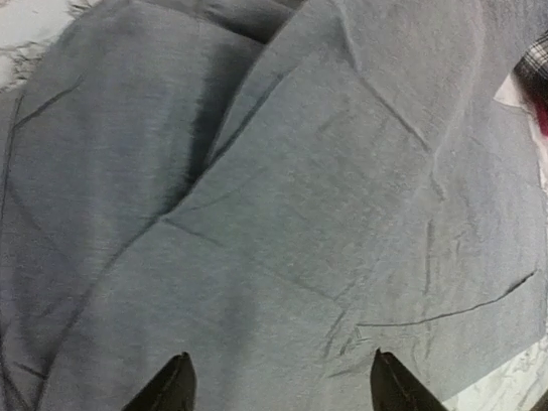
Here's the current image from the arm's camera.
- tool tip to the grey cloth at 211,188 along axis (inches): 3.5
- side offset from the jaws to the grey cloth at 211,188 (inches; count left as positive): 1.4
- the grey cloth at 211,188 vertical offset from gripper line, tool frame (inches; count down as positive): -0.8
